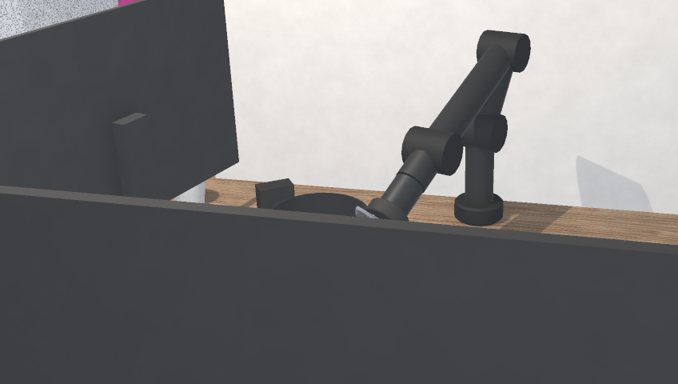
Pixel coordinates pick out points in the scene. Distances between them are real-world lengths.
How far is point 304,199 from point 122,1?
2694 mm

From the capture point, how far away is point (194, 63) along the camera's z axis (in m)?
1.538

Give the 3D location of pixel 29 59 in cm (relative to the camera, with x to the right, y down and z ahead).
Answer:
(-43.2, -18.5, 123.5)

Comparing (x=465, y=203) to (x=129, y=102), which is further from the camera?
(x=465, y=203)

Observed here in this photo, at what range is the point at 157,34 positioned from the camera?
4.740ft

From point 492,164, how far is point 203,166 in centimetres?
52.7

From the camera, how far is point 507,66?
5.151 feet

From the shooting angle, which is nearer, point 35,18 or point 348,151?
point 348,151

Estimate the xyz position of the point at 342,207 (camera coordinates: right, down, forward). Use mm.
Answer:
(6, 28, 1561)

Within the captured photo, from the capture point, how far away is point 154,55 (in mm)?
1449

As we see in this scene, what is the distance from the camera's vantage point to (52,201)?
100.5 cm

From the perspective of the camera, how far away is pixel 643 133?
1821 mm

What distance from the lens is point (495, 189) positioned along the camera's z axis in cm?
196.5

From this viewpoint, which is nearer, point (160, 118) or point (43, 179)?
point (43, 179)

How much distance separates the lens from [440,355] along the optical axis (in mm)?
934

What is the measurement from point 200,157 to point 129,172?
206mm

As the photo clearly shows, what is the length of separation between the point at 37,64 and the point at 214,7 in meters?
0.400

